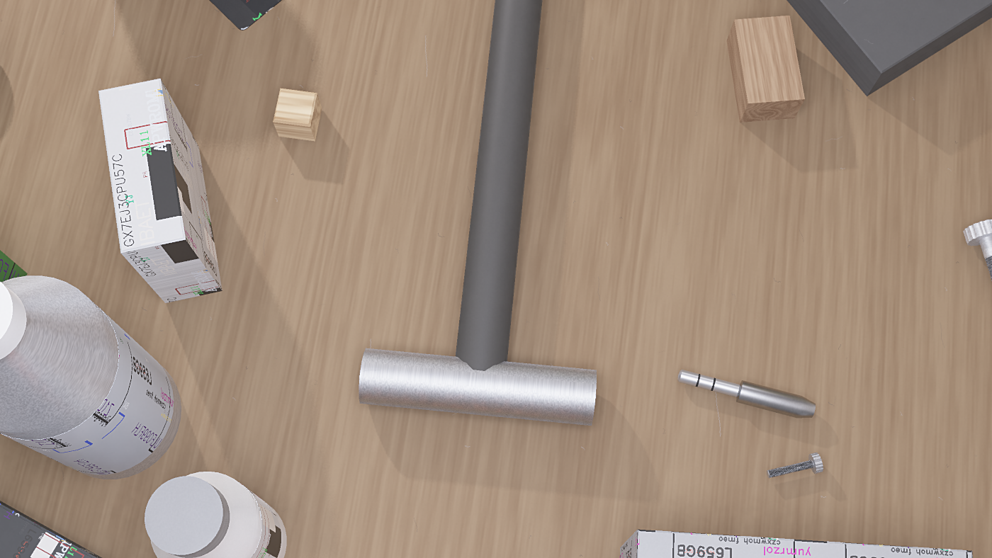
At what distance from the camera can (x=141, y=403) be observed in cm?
52.2

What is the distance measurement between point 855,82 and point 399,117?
0.791 ft

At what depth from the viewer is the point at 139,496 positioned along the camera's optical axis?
1.878 ft

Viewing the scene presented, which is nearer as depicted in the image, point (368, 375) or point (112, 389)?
point (112, 389)

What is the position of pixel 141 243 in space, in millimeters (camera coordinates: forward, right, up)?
(530, -155, 15)

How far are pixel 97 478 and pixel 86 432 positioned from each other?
0.09 m

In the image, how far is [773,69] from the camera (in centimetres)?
61.8

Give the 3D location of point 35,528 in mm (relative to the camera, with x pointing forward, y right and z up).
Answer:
(551, -209, -114)

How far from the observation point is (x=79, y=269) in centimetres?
60.8

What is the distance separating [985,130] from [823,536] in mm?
232

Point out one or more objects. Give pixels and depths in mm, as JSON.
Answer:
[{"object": "hammer", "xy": [490, 268], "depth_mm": 581}, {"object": "block", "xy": [297, 115], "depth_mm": 613}]

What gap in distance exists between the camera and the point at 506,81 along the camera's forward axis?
612 mm

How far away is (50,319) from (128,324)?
0.489 feet

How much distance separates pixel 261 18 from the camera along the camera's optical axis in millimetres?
652

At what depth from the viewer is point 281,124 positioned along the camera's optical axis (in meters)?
0.61

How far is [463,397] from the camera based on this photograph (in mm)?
563

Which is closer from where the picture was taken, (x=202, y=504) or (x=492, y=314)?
(x=202, y=504)

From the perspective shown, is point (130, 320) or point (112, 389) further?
point (130, 320)
